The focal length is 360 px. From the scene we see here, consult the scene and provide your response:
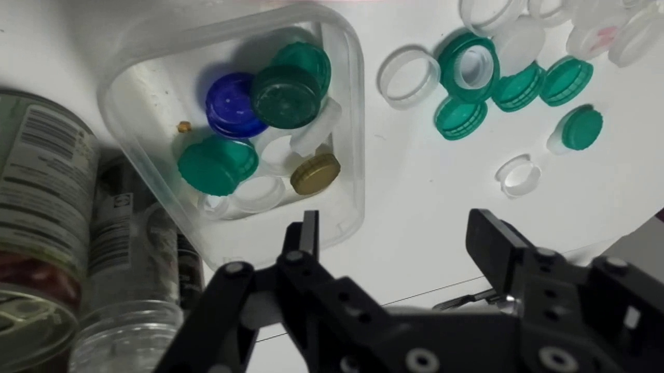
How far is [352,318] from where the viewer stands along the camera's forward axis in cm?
8.4

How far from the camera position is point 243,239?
0.318 m

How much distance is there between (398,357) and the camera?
71 millimetres

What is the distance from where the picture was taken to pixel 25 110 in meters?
0.168

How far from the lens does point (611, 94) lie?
1.102 ft

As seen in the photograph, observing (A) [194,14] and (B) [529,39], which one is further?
(B) [529,39]

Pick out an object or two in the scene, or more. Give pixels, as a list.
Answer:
- clear lunchbox (358, 114)
- clear disc (318, 127)

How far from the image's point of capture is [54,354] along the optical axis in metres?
0.154

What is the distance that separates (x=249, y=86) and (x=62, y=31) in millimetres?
85

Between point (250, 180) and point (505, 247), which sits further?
point (250, 180)

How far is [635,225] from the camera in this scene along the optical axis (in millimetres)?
680

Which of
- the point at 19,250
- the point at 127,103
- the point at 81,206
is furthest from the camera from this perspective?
the point at 127,103

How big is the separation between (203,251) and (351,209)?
142mm

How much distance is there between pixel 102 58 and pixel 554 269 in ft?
0.696

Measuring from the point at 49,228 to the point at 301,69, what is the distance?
133 millimetres

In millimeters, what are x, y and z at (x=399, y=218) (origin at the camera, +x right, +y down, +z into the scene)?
(78, 35, 379)

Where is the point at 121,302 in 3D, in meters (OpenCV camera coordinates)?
(-0.091, 0.052, 0.157)

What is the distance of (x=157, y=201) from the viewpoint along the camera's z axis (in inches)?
8.25
